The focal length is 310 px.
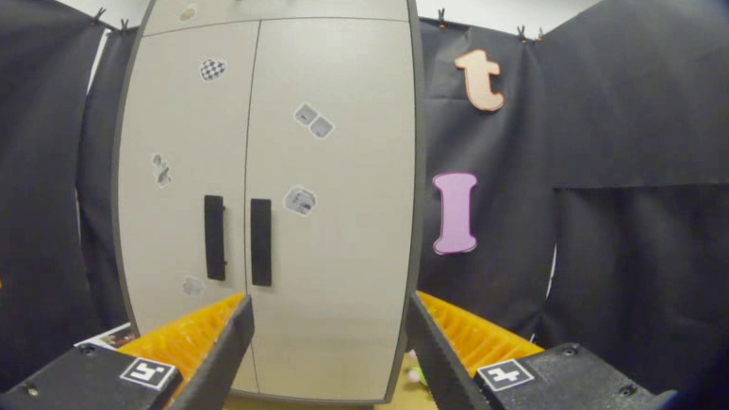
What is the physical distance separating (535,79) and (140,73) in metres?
1.414

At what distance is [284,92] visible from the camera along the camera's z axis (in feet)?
1.266

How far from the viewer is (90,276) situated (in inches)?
34.13

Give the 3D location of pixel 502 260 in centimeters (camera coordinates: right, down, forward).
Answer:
(54.9, 25.5, 109.7)

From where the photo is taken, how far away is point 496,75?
1089 millimetres

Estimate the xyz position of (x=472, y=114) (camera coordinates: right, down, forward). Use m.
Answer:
(0.440, -0.395, 1.099)

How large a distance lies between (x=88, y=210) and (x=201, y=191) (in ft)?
3.241

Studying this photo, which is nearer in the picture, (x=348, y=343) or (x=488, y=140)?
(x=348, y=343)

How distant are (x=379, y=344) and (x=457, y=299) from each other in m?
0.819

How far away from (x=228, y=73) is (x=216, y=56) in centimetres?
4.7

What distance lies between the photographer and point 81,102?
0.751 m

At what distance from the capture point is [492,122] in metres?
1.085

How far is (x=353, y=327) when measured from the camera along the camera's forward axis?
42.5cm

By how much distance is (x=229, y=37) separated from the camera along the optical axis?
36.7 cm

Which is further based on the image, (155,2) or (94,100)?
(94,100)

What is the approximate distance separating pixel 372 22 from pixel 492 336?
0.473m

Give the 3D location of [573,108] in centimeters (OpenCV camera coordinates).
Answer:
(85.8, -40.5, 94.4)

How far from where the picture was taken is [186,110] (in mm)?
371

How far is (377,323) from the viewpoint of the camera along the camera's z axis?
42.6cm

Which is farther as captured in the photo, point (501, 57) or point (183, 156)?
point (501, 57)

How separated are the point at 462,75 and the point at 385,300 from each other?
3.494ft
